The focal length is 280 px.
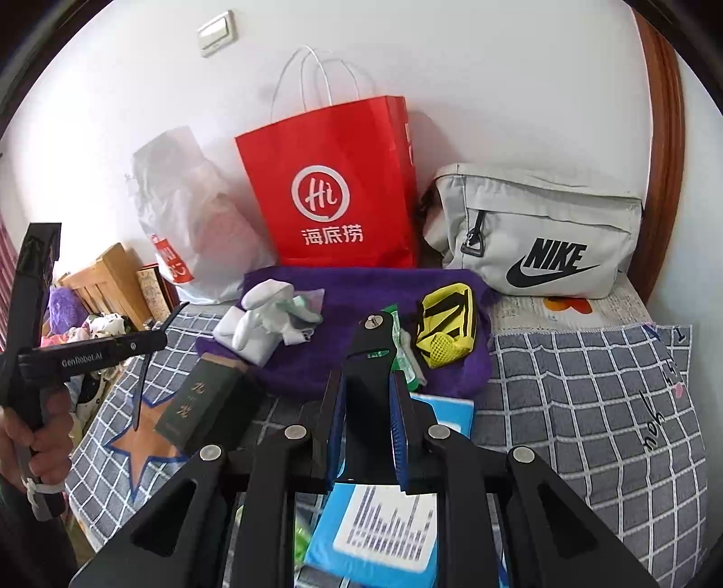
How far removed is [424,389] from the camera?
276 millimetres

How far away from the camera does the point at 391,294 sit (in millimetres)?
397

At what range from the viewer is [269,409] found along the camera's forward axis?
0.29m

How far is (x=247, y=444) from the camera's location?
0.850 ft

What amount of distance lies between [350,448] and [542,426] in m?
0.21

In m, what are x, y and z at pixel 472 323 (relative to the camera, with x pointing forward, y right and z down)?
(0.279, 0.111, 0.016)

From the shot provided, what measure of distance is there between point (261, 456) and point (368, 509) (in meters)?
0.14

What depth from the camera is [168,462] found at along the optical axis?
0.24m

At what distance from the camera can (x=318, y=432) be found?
74 mm

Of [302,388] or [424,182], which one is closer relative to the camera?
[302,388]

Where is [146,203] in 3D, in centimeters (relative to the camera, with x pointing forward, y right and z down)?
(31.3, -34.9, -16.4)

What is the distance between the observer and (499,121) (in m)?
0.33

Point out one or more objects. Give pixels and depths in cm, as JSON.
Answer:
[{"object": "checked bedspread", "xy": [588, 407], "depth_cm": 21.5}, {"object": "purple towel", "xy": [361, 289], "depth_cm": 41.3}, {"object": "blue box", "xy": [383, 533], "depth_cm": 13.8}, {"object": "pin", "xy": [371, 361], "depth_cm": 12.3}, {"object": "grey Nike bag", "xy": [538, 235], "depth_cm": 29.7}, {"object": "yellow-black pouch", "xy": [447, 325], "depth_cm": 30.5}]

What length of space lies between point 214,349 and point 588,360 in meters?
0.47

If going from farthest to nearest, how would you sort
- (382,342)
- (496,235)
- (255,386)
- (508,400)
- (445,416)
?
(496,235)
(255,386)
(508,400)
(445,416)
(382,342)

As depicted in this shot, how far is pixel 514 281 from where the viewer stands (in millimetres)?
340

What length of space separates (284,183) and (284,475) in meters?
0.38

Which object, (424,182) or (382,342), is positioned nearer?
(382,342)
